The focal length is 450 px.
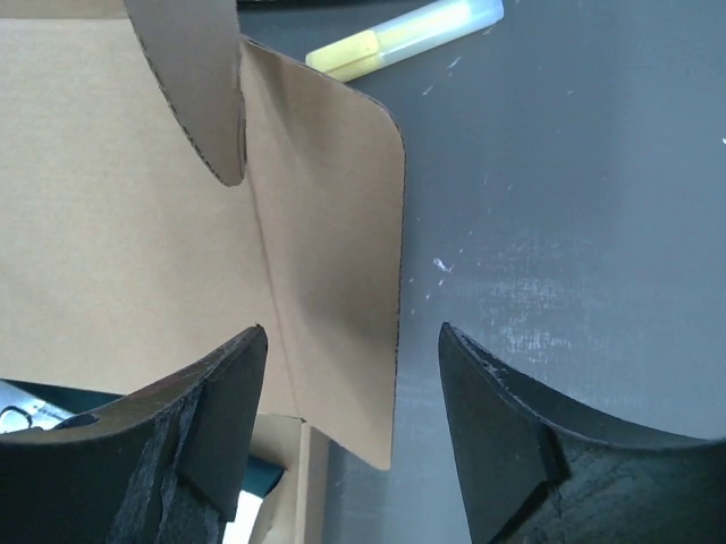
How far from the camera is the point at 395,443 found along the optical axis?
284 millimetres

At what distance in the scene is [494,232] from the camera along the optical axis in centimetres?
26.7

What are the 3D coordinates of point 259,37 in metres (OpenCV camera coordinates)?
(-0.066, -0.152, 0.282)

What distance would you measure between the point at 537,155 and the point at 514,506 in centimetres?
22.5

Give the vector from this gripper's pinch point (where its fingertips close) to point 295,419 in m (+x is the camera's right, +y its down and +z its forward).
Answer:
(-0.040, 0.074, 0.142)

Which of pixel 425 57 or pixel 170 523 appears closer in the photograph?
pixel 170 523

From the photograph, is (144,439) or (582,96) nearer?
(144,439)

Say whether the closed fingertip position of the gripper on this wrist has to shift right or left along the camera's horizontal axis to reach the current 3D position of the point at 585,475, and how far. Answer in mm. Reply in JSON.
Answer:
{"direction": "right", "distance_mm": 33}

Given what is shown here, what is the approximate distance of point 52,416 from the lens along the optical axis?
0.870 ft

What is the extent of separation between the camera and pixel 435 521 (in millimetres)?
281

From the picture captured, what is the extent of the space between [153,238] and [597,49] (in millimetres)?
260

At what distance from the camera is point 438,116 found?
268 mm

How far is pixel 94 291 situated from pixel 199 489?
152mm

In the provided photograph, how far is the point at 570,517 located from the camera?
63mm

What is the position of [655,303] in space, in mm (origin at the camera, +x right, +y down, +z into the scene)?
(170, 16, 255)

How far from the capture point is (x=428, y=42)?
259mm

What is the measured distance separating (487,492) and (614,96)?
0.806 feet

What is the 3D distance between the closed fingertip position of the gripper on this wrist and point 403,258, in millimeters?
134

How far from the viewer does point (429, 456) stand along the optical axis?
0.280m

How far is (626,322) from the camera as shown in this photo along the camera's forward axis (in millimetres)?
258

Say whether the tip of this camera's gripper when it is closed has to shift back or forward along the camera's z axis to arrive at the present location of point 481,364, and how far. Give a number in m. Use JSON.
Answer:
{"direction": "back", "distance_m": 0.040}

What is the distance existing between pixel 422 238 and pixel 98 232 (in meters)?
0.172

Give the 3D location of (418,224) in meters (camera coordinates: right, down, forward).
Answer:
(0.034, -0.031, 0.273)

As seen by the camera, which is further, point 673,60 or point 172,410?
point 673,60

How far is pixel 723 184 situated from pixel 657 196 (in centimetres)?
3.5
